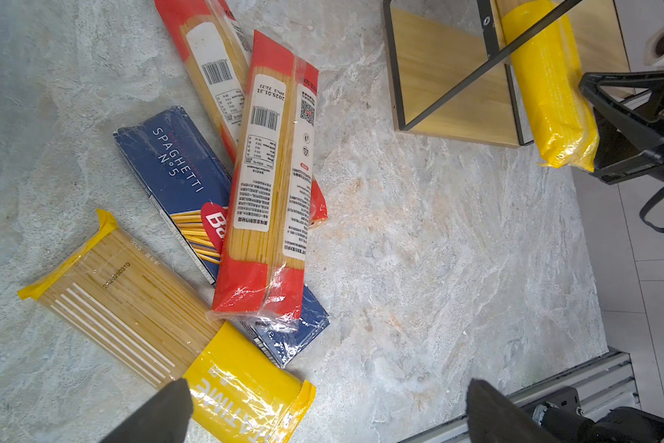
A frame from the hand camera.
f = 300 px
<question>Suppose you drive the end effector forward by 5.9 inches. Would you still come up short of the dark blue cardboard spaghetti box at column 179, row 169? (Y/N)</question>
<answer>Y.</answer>
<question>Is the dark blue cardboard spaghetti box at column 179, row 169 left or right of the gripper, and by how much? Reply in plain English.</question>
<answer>Taken left-right from the claw, the dark blue cardboard spaghetti box at column 179, row 169 is located 14.9 centimeters left.</answer>
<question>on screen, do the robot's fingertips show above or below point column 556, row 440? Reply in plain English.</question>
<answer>In the 2D image, the robot's fingertips are above point column 556, row 440.</answer>
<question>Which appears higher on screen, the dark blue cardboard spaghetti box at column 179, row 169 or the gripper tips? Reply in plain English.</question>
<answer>In the shot, the dark blue cardboard spaghetti box at column 179, row 169 appears higher than the gripper tips.</answer>
